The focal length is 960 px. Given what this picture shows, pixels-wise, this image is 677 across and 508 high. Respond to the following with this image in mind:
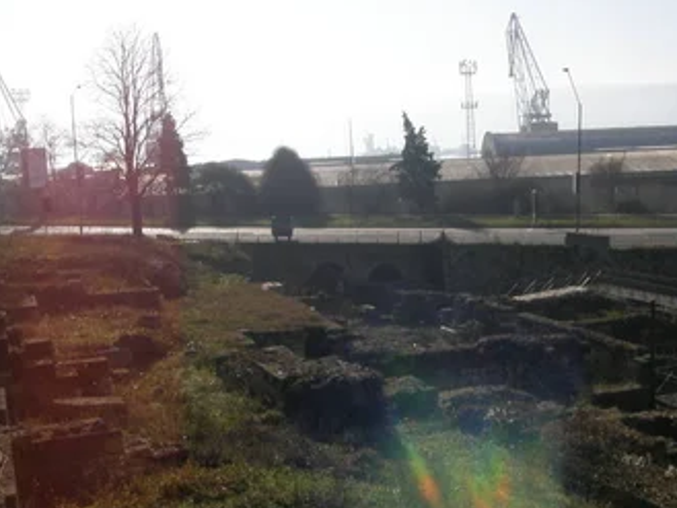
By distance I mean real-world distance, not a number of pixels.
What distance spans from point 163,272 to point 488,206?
121 ft

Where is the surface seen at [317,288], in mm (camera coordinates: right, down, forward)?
(-788, 1349, 36816)

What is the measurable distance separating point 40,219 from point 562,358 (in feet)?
168

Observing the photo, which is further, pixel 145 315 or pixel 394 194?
pixel 394 194

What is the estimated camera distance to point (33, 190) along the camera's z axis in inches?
2480

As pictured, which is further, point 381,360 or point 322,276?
point 322,276

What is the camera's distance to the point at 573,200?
5877 centimetres

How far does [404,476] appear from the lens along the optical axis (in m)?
9.54

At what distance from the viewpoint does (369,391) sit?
12369 millimetres

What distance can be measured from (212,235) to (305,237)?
7002 millimetres

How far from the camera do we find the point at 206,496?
7.54 m

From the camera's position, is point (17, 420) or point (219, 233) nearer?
point (17, 420)

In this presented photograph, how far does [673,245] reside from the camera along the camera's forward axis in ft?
110

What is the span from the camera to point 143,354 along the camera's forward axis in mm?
15648

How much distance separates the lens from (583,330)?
20.3m

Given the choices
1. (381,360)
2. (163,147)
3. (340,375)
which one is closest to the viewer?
(340,375)

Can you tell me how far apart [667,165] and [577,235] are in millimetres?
37022

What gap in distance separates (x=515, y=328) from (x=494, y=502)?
13.6 metres

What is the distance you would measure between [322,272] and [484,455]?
1143 inches

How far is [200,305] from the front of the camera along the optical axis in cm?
2298

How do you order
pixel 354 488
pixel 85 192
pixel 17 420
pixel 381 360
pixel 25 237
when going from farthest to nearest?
pixel 85 192 → pixel 25 237 → pixel 381 360 → pixel 17 420 → pixel 354 488

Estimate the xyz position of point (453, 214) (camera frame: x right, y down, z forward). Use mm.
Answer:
(6906, -2337, 57247)

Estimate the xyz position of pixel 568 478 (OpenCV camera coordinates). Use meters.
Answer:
(2.37, 2.30, 9.77)
